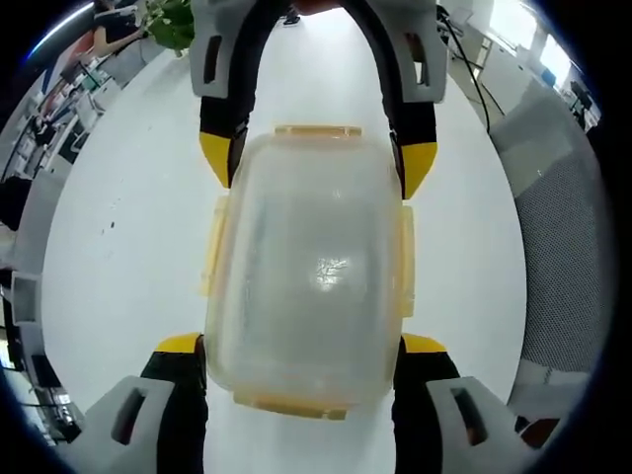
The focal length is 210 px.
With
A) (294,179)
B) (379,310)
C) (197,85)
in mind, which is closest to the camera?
(197,85)

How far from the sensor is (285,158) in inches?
5.65

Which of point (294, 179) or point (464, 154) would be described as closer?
point (294, 179)

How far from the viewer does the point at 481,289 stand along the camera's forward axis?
0.15 meters

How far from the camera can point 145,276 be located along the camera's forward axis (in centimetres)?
19.0

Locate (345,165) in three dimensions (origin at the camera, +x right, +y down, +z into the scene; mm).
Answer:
(25, -52, 141)

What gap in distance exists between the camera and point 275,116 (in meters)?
0.24

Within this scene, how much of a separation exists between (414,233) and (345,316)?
0.11 metres

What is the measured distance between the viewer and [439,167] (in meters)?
0.20

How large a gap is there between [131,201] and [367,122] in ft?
1.15

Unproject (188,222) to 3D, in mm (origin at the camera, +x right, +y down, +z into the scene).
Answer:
(-134, -18, 202)

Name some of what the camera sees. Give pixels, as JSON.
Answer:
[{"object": "white tabletop", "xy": [119, 247]}]

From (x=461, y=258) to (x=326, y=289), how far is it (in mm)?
145

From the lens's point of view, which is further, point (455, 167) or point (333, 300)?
point (455, 167)

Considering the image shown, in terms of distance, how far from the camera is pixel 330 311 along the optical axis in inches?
4.47

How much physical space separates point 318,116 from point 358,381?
269 mm

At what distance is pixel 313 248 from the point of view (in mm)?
126

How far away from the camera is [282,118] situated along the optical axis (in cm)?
23.3
